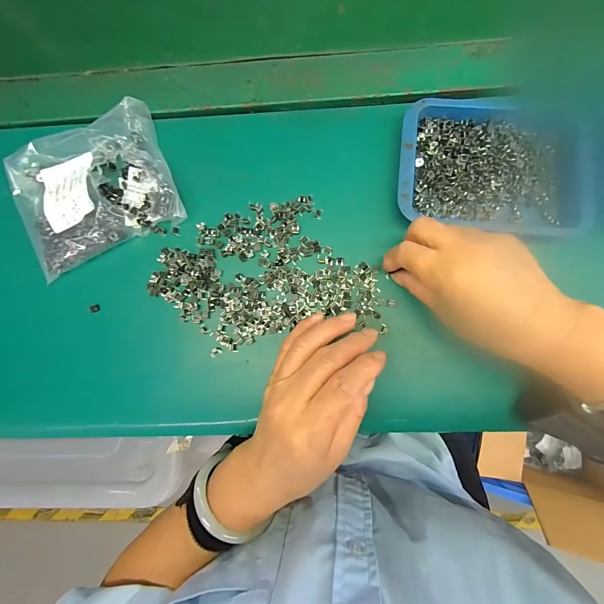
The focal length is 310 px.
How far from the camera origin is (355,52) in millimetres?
290

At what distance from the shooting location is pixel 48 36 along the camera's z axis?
2.782 feet

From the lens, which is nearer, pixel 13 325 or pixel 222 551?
pixel 222 551

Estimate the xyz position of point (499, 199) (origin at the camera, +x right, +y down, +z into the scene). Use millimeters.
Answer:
(176, -92, 263)

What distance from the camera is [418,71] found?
0.29 meters

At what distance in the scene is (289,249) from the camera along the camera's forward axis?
283 mm

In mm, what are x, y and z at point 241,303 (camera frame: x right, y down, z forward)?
(-52, 0, 282)

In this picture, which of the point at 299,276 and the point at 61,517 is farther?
the point at 61,517

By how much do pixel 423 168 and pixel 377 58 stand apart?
125 millimetres

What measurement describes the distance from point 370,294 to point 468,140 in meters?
0.17

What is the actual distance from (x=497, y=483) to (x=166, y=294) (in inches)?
32.64

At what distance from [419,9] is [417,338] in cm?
33.0

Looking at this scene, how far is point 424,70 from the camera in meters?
0.29

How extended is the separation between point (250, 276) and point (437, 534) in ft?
0.80

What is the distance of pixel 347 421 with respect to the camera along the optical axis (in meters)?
0.22

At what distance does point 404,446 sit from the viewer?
1.304ft

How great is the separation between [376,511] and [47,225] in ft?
1.23

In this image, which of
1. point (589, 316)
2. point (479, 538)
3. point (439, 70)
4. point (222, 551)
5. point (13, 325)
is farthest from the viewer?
point (13, 325)

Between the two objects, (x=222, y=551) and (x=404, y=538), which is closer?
(x=404, y=538)

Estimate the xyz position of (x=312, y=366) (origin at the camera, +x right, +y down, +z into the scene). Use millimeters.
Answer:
(8, 42, 212)

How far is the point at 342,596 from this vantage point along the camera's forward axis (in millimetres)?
193

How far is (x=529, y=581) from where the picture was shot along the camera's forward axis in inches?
7.63

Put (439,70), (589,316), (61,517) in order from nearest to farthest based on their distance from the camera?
(589,316)
(439,70)
(61,517)
